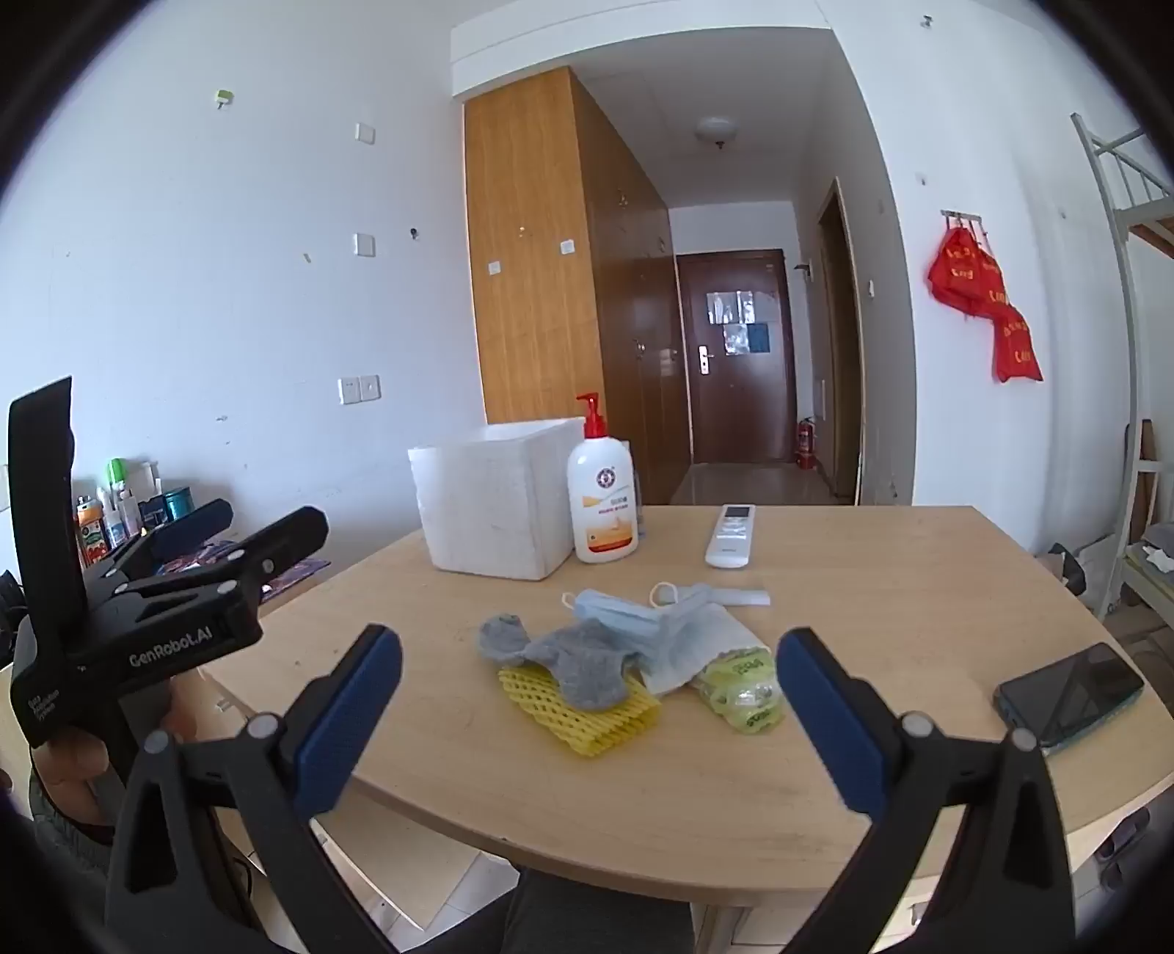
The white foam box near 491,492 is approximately 18.7 centimeters in width.
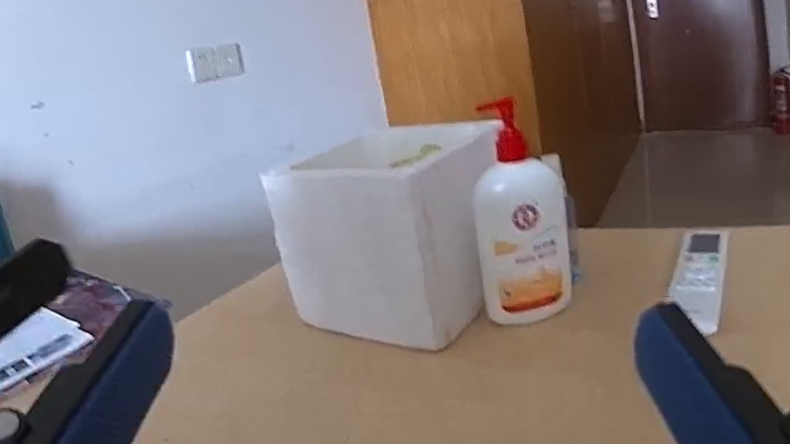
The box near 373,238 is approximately 18.7 centimeters in width.
